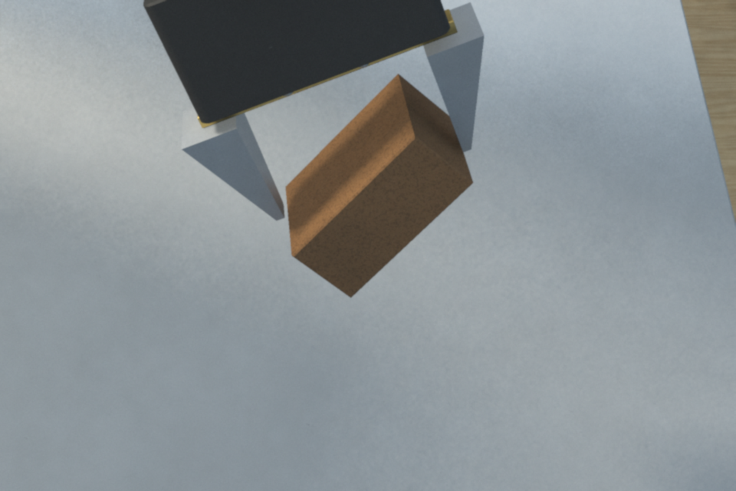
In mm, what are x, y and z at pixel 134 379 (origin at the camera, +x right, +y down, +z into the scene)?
(-128, 74, 745)

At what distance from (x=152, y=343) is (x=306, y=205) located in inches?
7.37

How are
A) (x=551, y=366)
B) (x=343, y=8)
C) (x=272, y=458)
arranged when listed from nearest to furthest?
(x=343, y=8) → (x=272, y=458) → (x=551, y=366)

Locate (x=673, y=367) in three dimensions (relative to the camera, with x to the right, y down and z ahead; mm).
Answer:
(179, 71, 795)

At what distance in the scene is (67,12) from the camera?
2.777 feet

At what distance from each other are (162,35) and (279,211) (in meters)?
0.10

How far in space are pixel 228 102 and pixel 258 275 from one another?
0.23 meters

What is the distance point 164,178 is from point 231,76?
0.26 metres

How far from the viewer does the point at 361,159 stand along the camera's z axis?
0.59 meters

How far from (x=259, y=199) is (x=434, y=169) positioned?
0.08 m

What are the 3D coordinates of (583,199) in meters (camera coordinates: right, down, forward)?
(0.133, -0.029, 0.838)

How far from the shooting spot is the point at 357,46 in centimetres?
55.5

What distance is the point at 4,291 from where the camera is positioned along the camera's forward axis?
0.76 m

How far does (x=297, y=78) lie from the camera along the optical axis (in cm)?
56.0

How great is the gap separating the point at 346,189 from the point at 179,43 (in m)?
0.10

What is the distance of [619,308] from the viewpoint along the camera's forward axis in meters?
0.81

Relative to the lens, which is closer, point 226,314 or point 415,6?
point 415,6

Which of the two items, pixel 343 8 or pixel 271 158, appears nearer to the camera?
pixel 343 8

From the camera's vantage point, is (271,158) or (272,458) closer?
(272,458)

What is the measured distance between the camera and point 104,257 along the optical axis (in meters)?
0.78

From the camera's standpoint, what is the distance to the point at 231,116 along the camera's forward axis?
0.58 meters

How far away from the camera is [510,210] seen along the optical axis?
82.7 centimetres

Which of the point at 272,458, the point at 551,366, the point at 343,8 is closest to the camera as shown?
the point at 343,8
